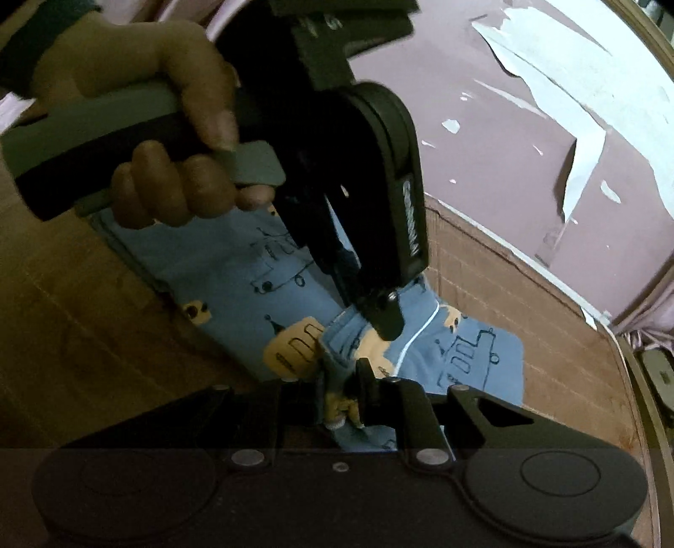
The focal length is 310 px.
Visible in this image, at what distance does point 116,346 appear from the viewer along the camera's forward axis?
129 millimetres

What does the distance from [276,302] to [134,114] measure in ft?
0.462

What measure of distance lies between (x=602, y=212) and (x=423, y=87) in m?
0.407

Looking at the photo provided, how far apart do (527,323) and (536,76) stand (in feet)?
1.304

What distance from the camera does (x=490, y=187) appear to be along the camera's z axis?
18.84 inches

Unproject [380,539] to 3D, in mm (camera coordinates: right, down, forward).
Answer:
(6, 38, 37)

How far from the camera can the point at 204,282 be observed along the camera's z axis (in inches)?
7.22

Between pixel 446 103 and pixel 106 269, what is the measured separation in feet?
1.635

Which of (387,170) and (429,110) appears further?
(429,110)

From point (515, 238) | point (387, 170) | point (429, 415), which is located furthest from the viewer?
point (515, 238)

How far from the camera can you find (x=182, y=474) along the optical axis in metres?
0.048

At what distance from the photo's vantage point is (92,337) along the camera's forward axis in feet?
0.408

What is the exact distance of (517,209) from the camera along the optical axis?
486 mm

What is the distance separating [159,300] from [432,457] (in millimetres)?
166

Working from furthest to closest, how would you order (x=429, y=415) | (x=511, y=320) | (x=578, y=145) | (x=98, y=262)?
(x=578, y=145)
(x=511, y=320)
(x=98, y=262)
(x=429, y=415)

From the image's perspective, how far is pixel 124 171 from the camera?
9.0 cm

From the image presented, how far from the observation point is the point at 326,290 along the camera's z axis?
226 millimetres

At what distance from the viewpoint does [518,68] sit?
0.353m

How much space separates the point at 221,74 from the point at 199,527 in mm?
132

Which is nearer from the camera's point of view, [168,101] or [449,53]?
[168,101]

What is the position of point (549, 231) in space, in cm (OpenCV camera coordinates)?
(38.8, -11.1, 49.0)

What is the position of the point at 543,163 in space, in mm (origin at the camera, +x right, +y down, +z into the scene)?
(344, -217, 428)
